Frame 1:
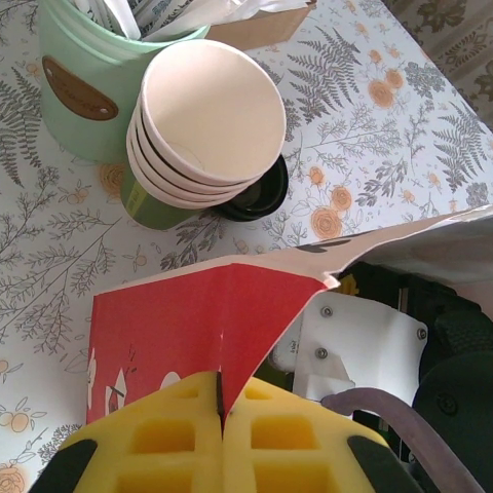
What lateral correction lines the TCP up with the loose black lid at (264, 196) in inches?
From here, 1.8 in to the right.

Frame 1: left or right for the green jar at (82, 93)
My answer: left.

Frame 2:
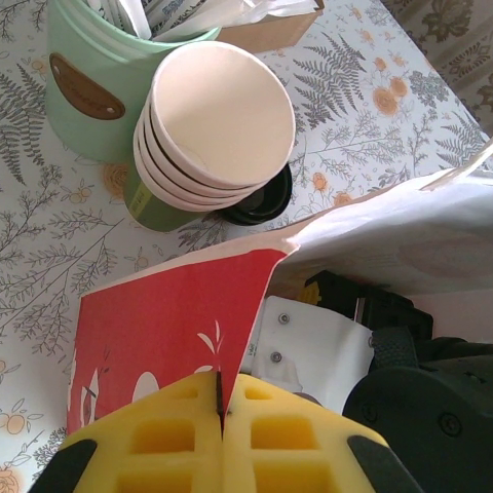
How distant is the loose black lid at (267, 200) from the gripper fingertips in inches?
My estimate: 11.9 in.

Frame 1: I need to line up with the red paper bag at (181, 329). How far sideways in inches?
About 0.5 in to the left, I think.

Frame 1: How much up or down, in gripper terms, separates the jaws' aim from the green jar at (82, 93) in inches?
Estimate: 1.9 in up.

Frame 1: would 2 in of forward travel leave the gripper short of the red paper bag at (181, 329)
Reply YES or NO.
NO

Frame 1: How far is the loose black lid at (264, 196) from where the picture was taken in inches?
About 15.2 in.

